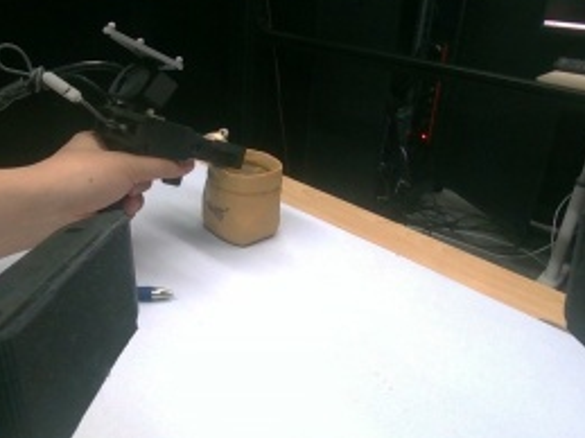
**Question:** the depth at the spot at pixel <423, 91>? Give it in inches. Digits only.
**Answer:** 86.8

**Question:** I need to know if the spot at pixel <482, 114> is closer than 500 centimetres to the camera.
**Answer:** Yes

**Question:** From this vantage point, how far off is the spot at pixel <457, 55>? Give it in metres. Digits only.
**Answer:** 2.057

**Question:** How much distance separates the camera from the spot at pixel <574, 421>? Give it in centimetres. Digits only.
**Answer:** 32.7

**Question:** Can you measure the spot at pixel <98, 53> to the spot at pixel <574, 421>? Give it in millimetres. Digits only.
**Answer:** 1340

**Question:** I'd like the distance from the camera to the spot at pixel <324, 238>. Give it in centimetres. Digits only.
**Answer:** 53.0

